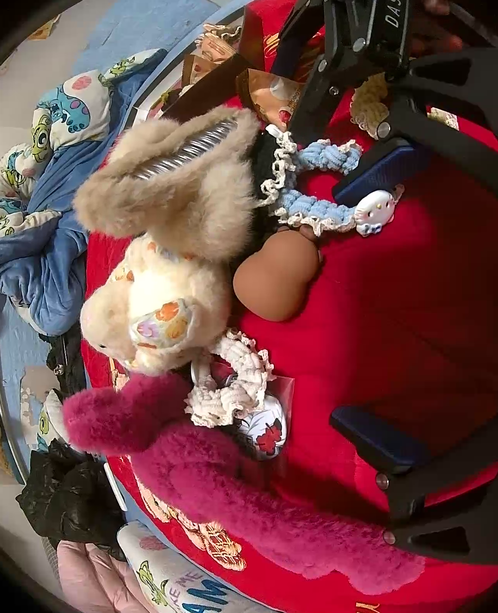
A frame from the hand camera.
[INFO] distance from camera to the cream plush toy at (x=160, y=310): 10.2 cm.
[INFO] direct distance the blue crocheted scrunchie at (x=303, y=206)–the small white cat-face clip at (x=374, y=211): 3.2 cm.
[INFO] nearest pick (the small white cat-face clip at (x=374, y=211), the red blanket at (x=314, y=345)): The small white cat-face clip.
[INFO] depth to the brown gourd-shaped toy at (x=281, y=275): 10.0 cm.
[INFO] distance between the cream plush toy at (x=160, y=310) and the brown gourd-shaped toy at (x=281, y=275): 5.6 cm.
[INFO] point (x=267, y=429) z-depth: 11.6 cm.
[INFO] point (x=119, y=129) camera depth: 59.8 cm.
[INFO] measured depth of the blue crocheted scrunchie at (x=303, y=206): 9.6 cm.
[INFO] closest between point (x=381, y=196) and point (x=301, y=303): Point (x=381, y=196).
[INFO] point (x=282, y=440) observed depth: 11.1 cm.
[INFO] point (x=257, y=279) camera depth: 10.3 cm.
